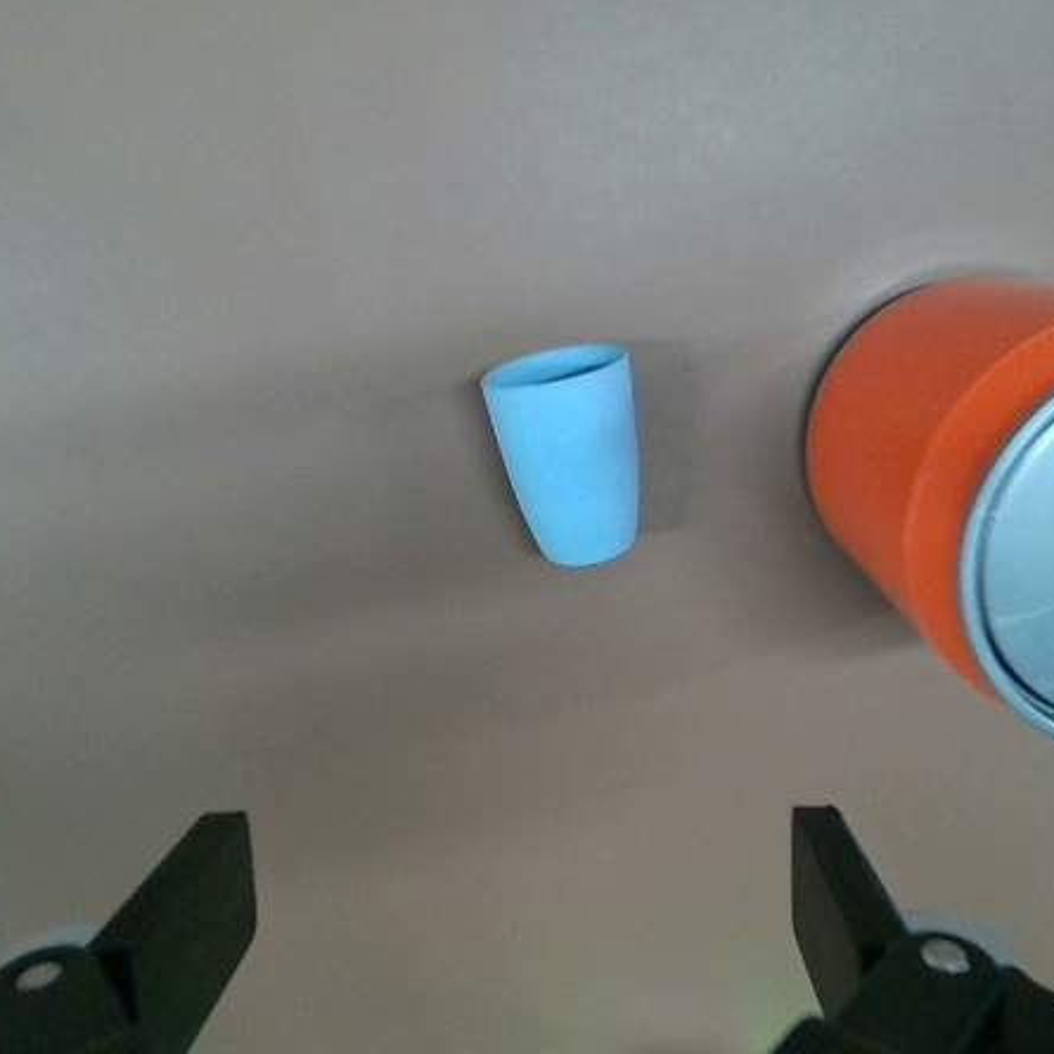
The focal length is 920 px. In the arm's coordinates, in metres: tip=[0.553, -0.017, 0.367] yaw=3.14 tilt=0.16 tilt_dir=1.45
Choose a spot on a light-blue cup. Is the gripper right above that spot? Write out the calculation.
Light-blue cup: pixel (560, 403)
Going straight down, the gripper lands at: (566, 444)
Gap right in the picture: about -0.002 m
Gap up in the picture: about 0.021 m
Picture right, in the arm's axes = (cos(yaw), sin(yaw)) = (cos(3.14), sin(3.14)) = (-1.000, 0.002)
Picture up, in the arm's axes = (-sin(yaw), cos(yaw)) = (-0.002, -1.000)
Move = gap right * picture right + gap up * picture up = -0.002 * (-1.000, 0.002) + 0.021 * (-0.002, -1.000) = (0.002, -0.021) m
Goal = tip + move = (0.553, -0.017) + (0.002, -0.021) = (0.555, -0.038) m
Distance to move = sqrt(0.002^2 + (-0.021)^2) = 0.021 m
Lined up (within 0.02 m)? 0.021 >= 0.02, so no
